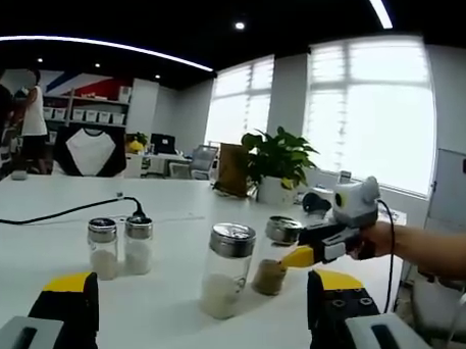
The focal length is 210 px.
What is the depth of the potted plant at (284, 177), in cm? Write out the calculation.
Physical size ≈ 33.8 cm
Endpoints: (276, 132), (289, 204)
Size in pixels = √((289 − 276)² + (204 − 132)²) = 73 px
Depth = focal length × physical size ÷ size in pixels = 210 × 33.8 ÷ 73 = 97.2 cm
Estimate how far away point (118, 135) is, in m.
1.261
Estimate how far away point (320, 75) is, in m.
2.231
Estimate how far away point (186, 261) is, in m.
0.377
